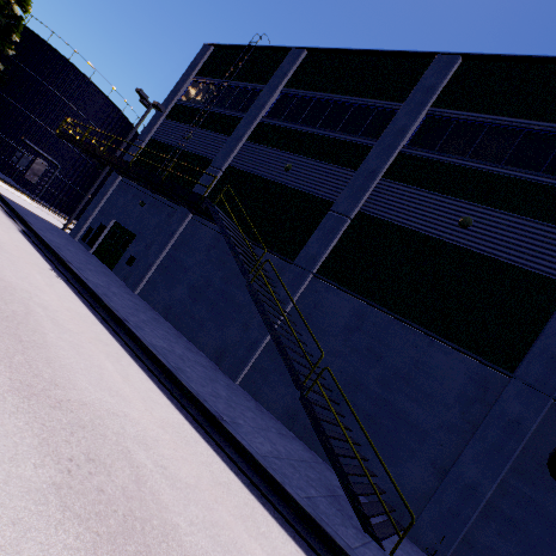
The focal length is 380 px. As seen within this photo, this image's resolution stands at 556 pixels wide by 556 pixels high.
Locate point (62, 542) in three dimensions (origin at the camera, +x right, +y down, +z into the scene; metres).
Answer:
(-1.96, 2.41, 3.20)

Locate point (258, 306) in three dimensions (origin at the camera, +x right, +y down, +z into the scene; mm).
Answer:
(-607, 917, 11606)

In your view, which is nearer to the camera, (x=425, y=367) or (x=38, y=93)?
(x=425, y=367)

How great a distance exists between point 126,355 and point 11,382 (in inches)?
174

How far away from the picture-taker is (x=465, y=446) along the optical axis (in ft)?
31.8

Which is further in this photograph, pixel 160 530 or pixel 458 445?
pixel 458 445

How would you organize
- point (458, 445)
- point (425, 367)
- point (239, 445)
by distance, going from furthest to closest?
1. point (425, 367)
2. point (458, 445)
3. point (239, 445)

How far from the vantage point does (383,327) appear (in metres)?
12.3

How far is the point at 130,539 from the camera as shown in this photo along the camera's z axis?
12.3ft

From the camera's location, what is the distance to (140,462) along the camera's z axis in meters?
5.26

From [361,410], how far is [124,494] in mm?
8445

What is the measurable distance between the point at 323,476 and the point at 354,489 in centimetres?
164

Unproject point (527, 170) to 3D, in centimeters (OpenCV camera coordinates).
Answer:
(768, -325, 1249)

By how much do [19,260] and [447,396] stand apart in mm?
13278

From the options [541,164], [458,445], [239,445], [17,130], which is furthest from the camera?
[17,130]

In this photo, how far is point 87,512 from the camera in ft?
12.2

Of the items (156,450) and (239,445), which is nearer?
(156,450)

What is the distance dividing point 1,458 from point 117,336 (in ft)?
23.5

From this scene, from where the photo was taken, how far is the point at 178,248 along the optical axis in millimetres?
18743

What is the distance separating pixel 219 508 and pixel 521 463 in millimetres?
7865

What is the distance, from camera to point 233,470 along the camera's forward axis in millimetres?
7083

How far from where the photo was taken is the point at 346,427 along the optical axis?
35.7 feet

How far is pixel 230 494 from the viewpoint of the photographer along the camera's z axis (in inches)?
239
